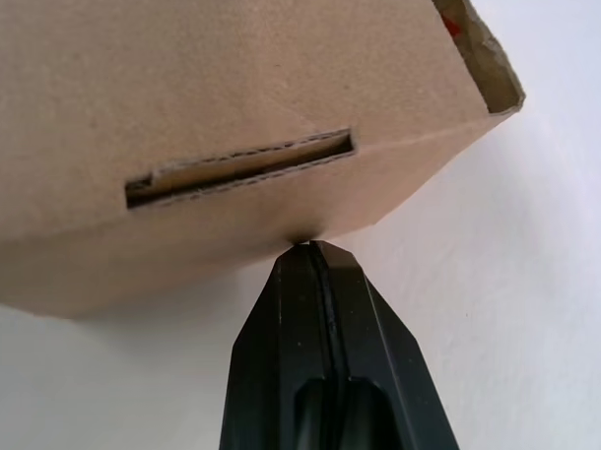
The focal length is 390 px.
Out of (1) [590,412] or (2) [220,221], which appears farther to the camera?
(1) [590,412]

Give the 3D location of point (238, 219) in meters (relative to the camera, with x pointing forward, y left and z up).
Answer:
(0.066, 0.011, 0.001)

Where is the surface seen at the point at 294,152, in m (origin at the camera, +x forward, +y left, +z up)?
(0.061, 0.001, 0.011)

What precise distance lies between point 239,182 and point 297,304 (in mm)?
23

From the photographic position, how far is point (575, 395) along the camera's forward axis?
0.445ft

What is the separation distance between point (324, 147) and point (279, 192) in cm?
1.0

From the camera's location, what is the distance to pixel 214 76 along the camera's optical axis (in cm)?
6.0

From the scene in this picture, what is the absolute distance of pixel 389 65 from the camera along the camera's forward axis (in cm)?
7.2

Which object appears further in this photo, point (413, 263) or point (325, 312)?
point (413, 263)

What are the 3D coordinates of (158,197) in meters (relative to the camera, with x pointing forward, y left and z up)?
(0.051, 0.019, 0.004)

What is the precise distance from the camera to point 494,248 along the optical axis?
0.478ft

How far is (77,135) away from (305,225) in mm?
53

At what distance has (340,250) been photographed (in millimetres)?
78

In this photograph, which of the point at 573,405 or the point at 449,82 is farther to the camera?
the point at 573,405

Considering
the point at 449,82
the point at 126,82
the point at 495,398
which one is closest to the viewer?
the point at 126,82

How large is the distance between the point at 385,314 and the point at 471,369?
84 mm

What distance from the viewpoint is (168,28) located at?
6.0cm

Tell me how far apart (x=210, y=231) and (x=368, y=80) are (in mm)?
39

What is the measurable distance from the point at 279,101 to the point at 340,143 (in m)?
0.012

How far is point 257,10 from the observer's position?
6.6cm

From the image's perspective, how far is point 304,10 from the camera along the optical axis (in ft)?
0.228

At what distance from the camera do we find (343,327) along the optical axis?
6.2 cm

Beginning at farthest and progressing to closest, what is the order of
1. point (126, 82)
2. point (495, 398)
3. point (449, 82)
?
point (495, 398), point (449, 82), point (126, 82)
